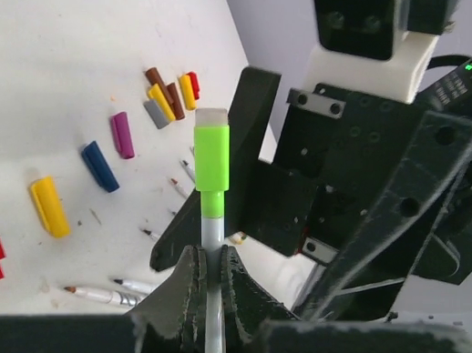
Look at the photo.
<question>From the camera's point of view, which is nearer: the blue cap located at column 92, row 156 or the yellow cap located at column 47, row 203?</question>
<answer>Closer: the yellow cap</answer>
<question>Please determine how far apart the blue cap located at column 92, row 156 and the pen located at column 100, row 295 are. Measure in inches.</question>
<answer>Around 4 inches, point to point.</answer>
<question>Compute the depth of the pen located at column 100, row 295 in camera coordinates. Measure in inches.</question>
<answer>10 inches, roughly.</answer>
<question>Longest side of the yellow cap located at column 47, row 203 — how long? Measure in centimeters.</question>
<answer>4 centimeters, roughly.</answer>
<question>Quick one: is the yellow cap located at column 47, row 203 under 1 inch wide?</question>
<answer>Yes</answer>
